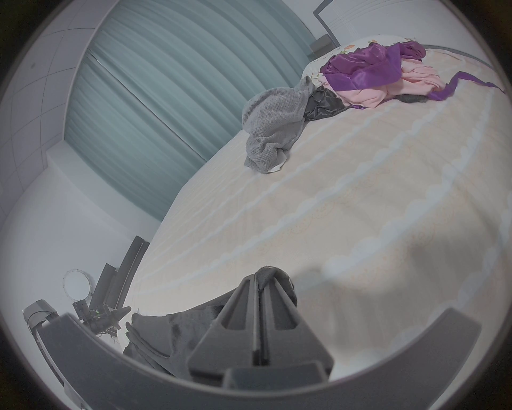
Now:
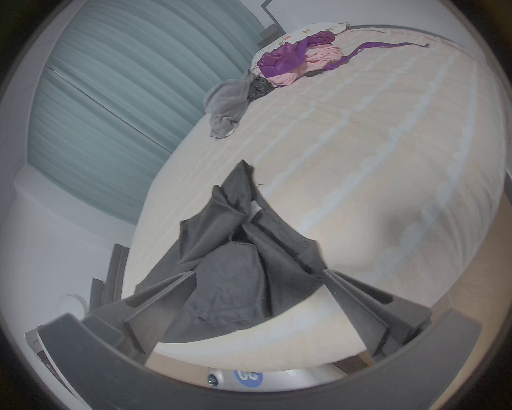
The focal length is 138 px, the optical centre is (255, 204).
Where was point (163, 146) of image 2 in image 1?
[198, 153]
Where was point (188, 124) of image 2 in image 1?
[227, 134]
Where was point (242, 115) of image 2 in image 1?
[295, 140]
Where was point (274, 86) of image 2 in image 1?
[345, 106]
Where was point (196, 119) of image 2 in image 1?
[236, 131]
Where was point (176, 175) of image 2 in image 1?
[199, 199]
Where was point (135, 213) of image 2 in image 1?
[161, 211]
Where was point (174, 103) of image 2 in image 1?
[215, 110]
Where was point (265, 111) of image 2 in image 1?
[340, 148]
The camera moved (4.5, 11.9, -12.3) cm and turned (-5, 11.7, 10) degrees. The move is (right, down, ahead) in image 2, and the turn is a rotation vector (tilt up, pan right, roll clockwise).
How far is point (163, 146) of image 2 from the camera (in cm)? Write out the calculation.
Match in image 1: (198, 153)
Lens distortion: too large to triangulate
Estimated depth ~ 139.2 cm
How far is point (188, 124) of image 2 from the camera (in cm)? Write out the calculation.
Match in image 1: (227, 134)
Lens distortion: too large to triangulate
Estimated depth ~ 132.4 cm
